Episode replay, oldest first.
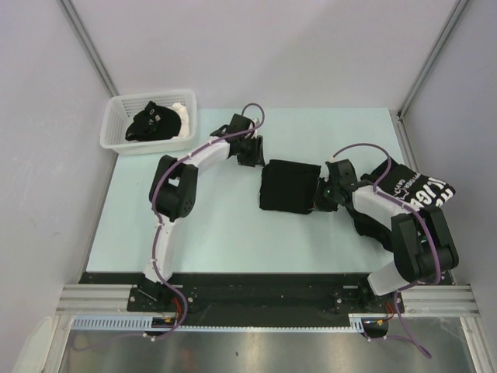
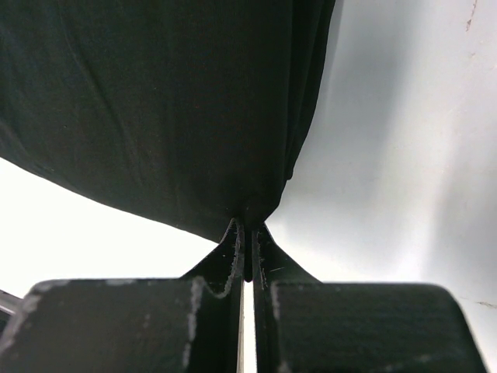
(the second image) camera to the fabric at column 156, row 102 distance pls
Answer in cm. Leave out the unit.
15.6
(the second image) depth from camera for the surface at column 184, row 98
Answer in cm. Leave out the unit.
14.7
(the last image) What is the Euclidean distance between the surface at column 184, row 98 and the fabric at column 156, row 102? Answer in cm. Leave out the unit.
1.9
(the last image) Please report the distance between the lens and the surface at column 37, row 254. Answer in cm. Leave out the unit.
33.2
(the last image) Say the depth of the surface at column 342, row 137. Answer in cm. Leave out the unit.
13.6
